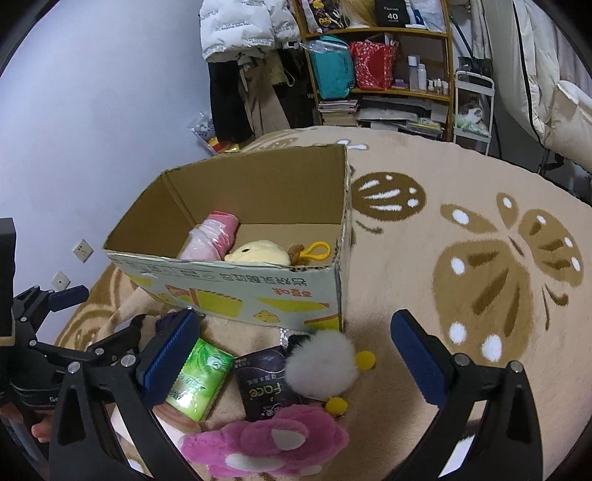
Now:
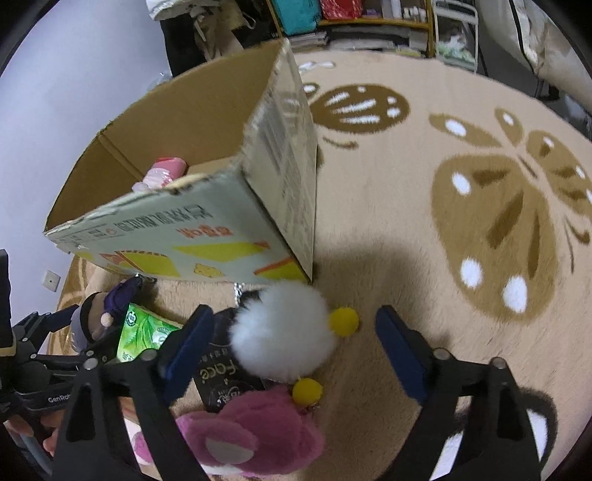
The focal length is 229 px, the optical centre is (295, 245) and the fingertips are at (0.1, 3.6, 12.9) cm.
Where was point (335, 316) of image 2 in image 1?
[358, 357]
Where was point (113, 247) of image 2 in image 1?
[192, 285]
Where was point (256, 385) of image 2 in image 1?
[295, 401]
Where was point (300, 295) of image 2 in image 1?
[339, 341]
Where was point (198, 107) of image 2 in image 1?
[262, 180]
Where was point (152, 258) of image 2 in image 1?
[225, 300]
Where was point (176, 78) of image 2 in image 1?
[248, 151]
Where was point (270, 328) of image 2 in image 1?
[317, 361]
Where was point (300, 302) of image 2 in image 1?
[338, 345]
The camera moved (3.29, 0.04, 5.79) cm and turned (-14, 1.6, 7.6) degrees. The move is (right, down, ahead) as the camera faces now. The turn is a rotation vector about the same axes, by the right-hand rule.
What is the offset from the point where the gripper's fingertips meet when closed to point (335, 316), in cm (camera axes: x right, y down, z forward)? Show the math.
Match in image 1: (358, 357)
Lens distortion: too large to triangulate
Depth ≈ 12.0 cm
Right of the camera ≈ 2.2 cm
Down from the camera ≈ 3.9 cm
From the fingertips = (right, down, depth) - fingertips = (2.2, 3.9, 12.0) - (0.1, 3.6, 12.9) = (2.1, 0.3, -0.9) cm
Between the fingers? maybe
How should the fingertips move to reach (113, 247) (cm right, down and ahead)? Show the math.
Match in image 1: (192, 285)
Lens distortion: too large to triangulate
Depth ≈ 11.4 cm
Right of the camera ≈ -11.8 cm
Down from the camera ≈ 0.1 cm
From the fingertips = (right, down, depth) - fingertips = (-11.8, 0.1, 11.4) - (0.1, 3.6, 12.9) = (-11.9, -3.5, -1.5) cm
Between the fingers? no
